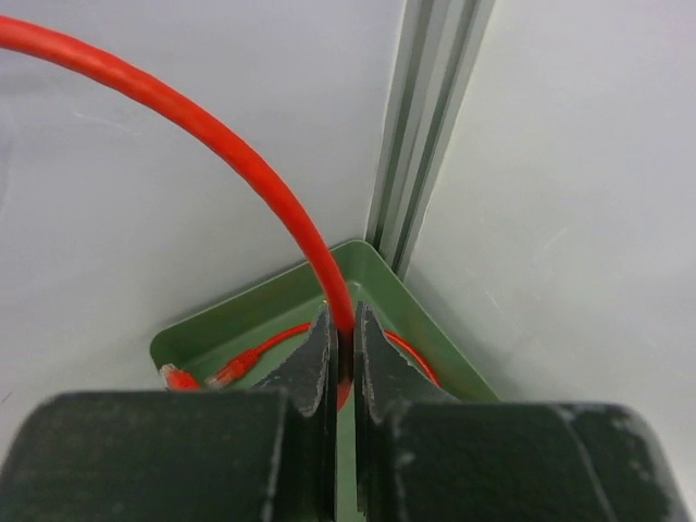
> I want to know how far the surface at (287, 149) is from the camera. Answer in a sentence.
From the viewpoint of this photo, the surface at (287, 149) is 0.243 m away.
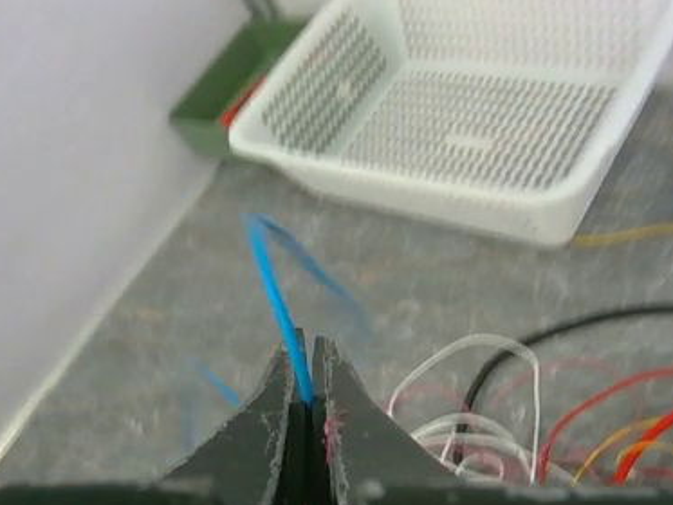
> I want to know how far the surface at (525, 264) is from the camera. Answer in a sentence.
From the viewpoint of this photo, the surface at (525, 264) is 0.567 m away.
